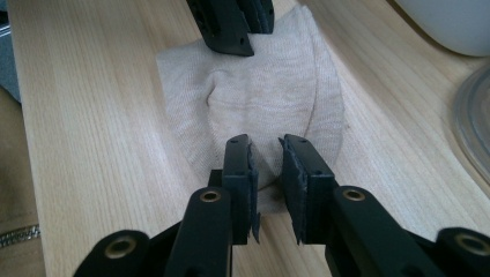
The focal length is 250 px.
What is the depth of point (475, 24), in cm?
11.3
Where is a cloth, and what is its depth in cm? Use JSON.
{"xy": [266, 95], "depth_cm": 10.0}
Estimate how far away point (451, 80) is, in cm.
12.9
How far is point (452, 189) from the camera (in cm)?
11.2
